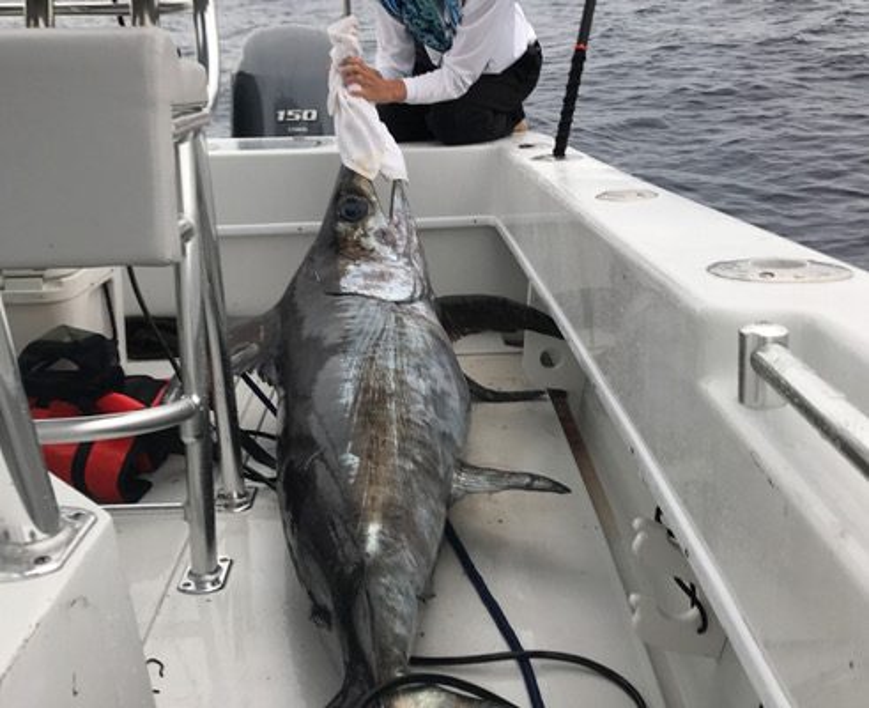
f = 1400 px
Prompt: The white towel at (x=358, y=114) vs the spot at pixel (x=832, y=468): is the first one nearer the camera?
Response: No

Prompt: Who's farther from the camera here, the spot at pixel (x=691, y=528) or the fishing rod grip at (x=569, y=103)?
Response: The fishing rod grip at (x=569, y=103)

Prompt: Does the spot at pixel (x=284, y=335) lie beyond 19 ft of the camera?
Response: No

